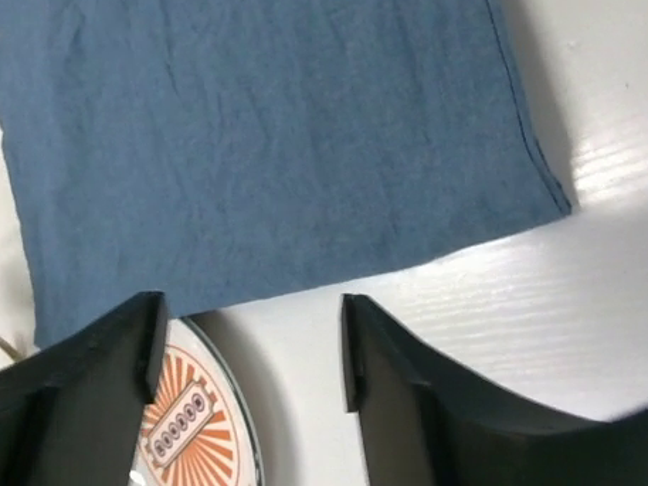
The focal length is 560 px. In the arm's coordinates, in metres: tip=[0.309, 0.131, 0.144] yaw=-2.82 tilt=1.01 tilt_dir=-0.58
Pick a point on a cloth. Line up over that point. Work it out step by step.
Cloth: pixel (258, 98)
Going straight down, the gripper lands at: (472, 249)
Error right in the picture ~ -0.125 m
Error up in the picture ~ 0.071 m
Picture right, in the arm's axes = (cos(yaw), sin(yaw)) = (cos(-2.82), sin(-2.82)) = (-0.949, -0.316)
Picture up, in the arm's axes = (-sin(yaw), cos(yaw)) = (0.316, -0.949)
Move = error right * picture right + error up * picture up = -0.125 * (-0.949, -0.316) + 0.071 * (0.316, -0.949) = (0.141, -0.028) m
Goal = tip + move = (0.309, 0.131) + (0.141, -0.028) = (0.450, 0.103) m
Length of the move = sqrt(0.141**2 + (-0.028)**2) = 0.144 m
Lined up before the move (within 0.02 m)? 0.144 >= 0.02, so no
